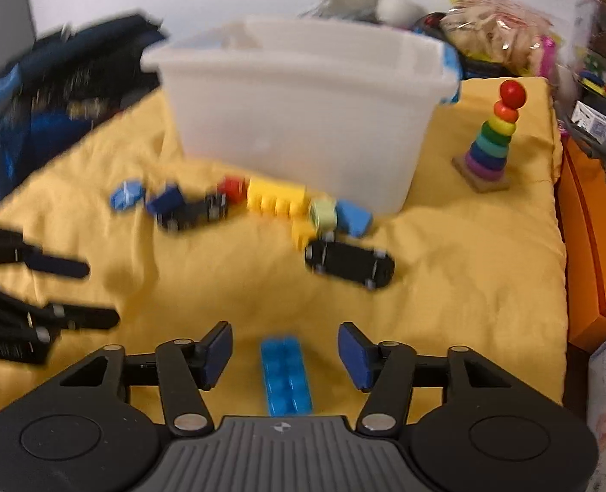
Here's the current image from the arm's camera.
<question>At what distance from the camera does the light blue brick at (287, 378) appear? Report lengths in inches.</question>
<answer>6.3 inches</answer>
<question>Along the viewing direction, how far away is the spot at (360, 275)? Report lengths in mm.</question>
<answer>215 millimetres</answer>
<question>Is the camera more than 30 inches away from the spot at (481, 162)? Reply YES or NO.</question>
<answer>NO</answer>
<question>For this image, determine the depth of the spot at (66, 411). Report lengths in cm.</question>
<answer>4.6 centimetres</answer>
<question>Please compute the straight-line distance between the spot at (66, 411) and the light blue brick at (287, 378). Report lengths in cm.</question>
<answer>12.5 centimetres</answer>
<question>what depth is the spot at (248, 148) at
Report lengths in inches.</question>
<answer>10.7 inches</answer>
